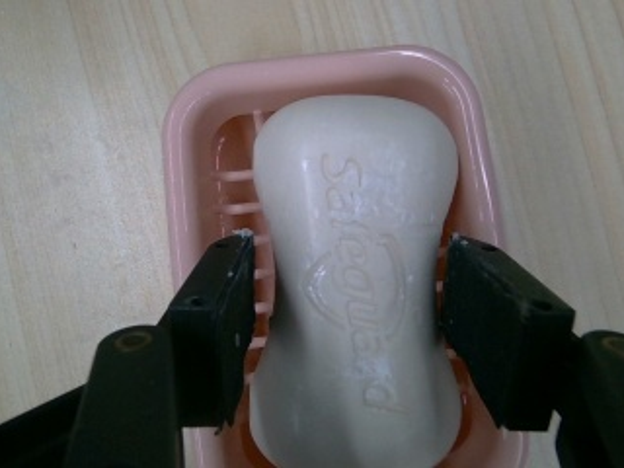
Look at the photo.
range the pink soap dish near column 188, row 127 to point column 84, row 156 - 5.6 centimeters
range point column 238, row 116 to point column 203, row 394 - 8.0 centimeters
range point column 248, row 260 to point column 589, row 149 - 12.7 centimeters
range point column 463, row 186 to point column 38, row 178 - 13.6 centimeters
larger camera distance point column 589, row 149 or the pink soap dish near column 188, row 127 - point column 589, row 149
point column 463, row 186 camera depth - 11.3 centimeters
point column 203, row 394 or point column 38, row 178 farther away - point column 38, row 178
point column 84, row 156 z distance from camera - 14.2 centimeters
